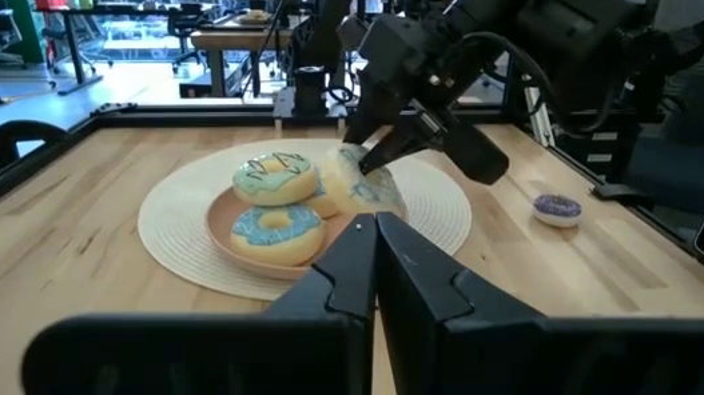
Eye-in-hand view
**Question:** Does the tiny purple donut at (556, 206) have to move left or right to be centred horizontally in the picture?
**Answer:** left

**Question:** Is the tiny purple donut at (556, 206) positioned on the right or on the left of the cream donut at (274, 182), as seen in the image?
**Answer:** right

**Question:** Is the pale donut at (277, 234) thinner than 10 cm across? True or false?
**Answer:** True

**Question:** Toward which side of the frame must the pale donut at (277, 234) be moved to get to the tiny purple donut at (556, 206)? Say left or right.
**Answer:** right

